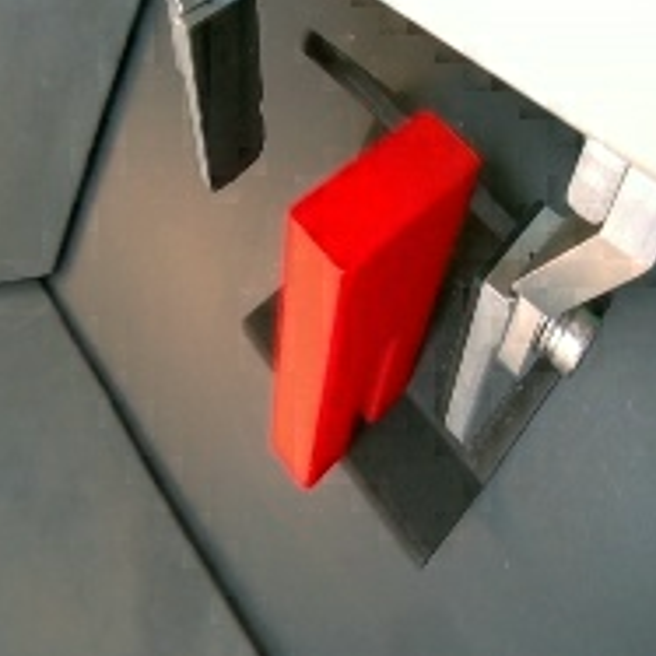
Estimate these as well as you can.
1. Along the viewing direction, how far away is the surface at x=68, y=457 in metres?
0.347 meters
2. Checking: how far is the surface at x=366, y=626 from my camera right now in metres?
0.278 meters
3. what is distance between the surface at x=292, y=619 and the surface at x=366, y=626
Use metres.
0.047 meters
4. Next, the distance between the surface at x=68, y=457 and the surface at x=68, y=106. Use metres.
0.171 meters
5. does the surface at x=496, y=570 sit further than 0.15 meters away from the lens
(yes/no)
Yes
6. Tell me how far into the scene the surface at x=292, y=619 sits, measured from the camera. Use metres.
0.301 meters
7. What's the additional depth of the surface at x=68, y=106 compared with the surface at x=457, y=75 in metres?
0.106 meters
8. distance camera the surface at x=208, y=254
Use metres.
0.324 meters
